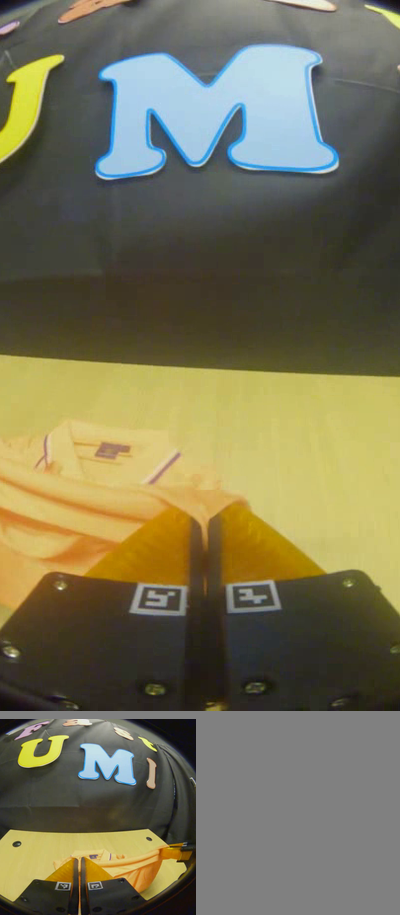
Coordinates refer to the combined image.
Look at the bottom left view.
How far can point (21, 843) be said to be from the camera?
312 millimetres

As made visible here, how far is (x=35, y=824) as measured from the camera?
441 mm

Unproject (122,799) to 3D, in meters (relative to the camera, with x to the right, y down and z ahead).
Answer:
(0.166, -0.129, 0.549)

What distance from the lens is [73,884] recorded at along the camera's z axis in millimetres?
60

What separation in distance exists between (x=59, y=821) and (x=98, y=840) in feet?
0.87

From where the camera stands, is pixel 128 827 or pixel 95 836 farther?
pixel 128 827

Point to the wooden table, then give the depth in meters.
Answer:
(27, 860), 0.237 meters

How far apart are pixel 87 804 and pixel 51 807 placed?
210 millimetres

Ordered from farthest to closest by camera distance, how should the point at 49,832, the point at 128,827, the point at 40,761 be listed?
the point at 128,827 > the point at 49,832 > the point at 40,761

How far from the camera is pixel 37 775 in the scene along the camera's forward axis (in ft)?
1.14

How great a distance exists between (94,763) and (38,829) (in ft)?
1.88

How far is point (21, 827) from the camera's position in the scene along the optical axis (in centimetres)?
41.4

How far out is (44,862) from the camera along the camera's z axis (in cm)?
26.7

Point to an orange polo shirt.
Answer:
(136, 874)

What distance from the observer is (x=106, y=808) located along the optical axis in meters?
0.54

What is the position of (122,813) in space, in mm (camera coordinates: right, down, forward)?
(171, -29, 593)

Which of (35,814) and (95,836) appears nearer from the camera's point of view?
(35,814)

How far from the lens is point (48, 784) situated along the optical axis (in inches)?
15.31

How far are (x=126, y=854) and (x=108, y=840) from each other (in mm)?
154
